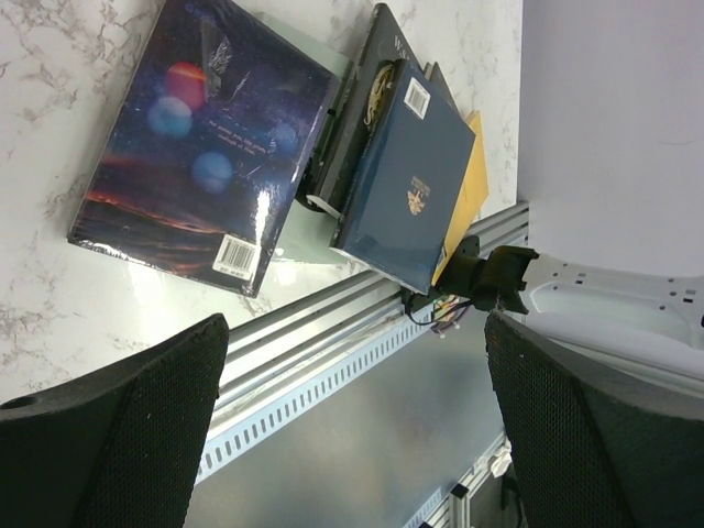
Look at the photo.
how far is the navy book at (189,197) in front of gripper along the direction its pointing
The navy book at (189,197) is 175 millimeters ahead.
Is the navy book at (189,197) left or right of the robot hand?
Should be left.
